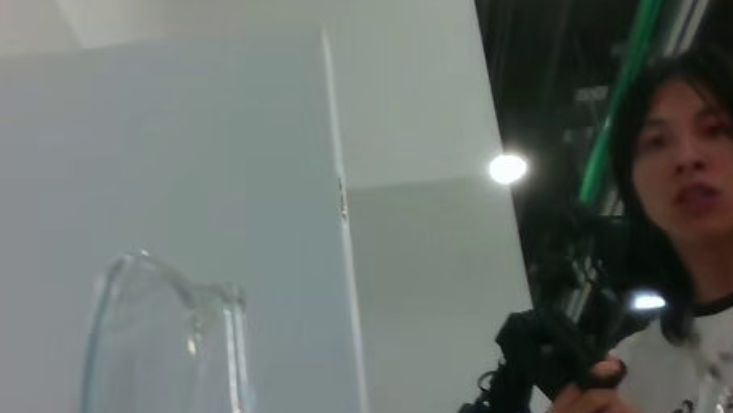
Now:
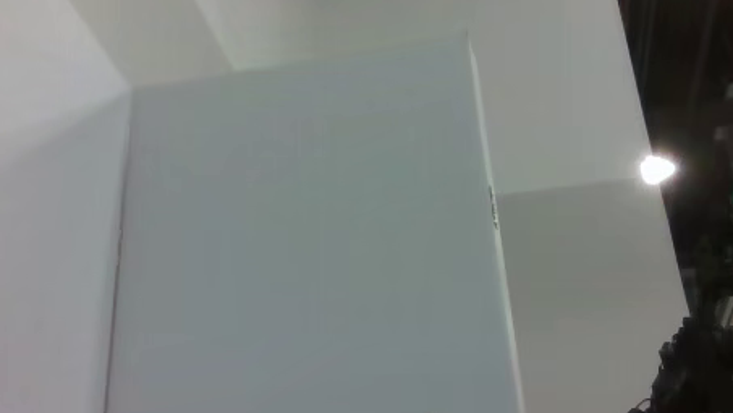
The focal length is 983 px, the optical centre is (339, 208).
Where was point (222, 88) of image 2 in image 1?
[64, 66]
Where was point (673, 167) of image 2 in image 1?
[523, 167]
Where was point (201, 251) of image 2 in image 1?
[34, 238]
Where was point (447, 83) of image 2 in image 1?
[300, 72]
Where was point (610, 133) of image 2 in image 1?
[464, 131]
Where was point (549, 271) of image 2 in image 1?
[401, 265]
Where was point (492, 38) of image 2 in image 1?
[353, 31]
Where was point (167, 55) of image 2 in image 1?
[7, 29]
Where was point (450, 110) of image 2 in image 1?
[302, 101]
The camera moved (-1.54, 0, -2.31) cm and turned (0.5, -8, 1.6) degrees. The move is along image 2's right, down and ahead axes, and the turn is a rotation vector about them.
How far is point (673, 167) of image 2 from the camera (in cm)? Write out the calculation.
In image 1: (523, 167)
Lens distortion: small
With the camera's turn undone = (523, 167) rotated by (-0.5, 8, -1.6) degrees = (669, 167)
Disparity in x = 669 - 673 = -4 px, too small to triangulate
Depth by eye ~ 484.5 cm
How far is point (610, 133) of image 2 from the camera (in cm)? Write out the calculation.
In image 1: (464, 131)
Lens distortion: small
With the camera's turn undone = (464, 131) rotated by (-0.5, 8, -1.6) degrees = (605, 132)
Disparity in x = 605 - 610 = -5 px, too small to triangulate
Depth by eye ~ 204.1 cm
